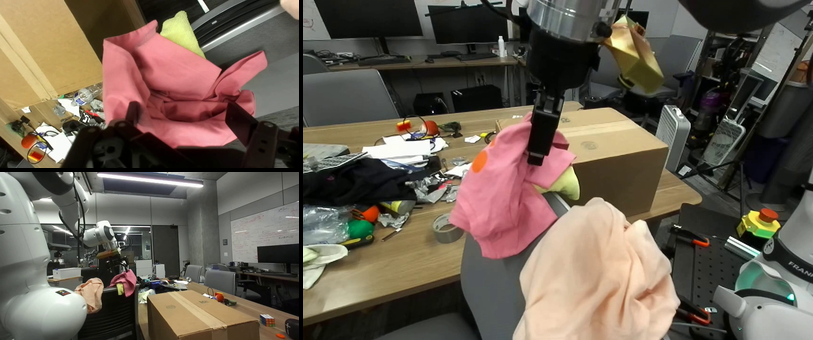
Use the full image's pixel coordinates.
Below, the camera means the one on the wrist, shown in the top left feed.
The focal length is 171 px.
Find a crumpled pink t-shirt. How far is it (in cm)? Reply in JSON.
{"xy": [180, 74], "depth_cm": 19.1}
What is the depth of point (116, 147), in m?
0.113
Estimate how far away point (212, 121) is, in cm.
19.1
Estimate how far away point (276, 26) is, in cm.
17.9
